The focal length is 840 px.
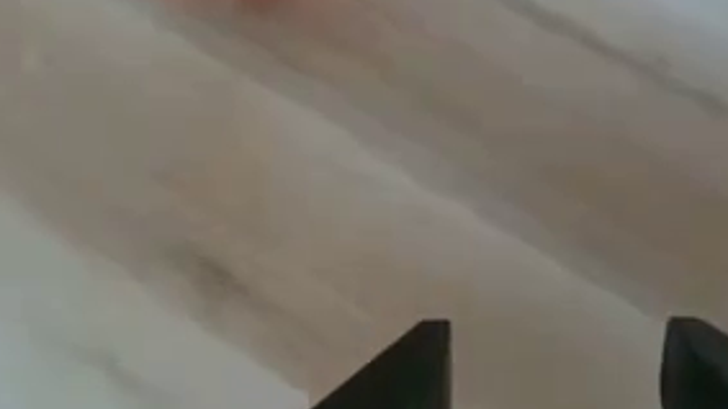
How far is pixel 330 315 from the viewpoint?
151 millimetres

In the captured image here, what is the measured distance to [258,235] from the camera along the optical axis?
0.154m

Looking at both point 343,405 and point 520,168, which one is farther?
point 520,168

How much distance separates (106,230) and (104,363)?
26mm

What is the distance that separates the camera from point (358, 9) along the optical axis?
14.3 cm

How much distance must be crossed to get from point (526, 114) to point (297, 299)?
53 millimetres

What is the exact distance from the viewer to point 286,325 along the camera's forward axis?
15.5 cm

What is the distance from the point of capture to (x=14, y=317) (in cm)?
17.5

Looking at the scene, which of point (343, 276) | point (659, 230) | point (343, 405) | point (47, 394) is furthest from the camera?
point (47, 394)

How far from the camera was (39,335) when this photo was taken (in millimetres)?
174

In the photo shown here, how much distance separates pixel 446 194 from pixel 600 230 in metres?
0.027

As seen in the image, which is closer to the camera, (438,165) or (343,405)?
(343,405)

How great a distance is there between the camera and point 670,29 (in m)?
0.125

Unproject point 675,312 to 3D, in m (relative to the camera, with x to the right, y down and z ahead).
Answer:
(0.050, 0.017, 0.129)

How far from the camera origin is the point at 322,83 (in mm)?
147

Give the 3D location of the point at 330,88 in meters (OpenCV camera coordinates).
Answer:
(-0.005, -0.020, 0.146)

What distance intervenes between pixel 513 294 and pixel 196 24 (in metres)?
0.073

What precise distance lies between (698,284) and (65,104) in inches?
4.68

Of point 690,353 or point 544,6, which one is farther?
point 544,6

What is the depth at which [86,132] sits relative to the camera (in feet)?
0.540

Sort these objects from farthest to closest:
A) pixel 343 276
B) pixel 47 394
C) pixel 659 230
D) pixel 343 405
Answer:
pixel 47 394 > pixel 343 276 > pixel 659 230 > pixel 343 405

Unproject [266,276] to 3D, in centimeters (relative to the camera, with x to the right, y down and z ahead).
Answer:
(-1.7, 1.3, 15.5)

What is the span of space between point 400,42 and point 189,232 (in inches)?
2.09
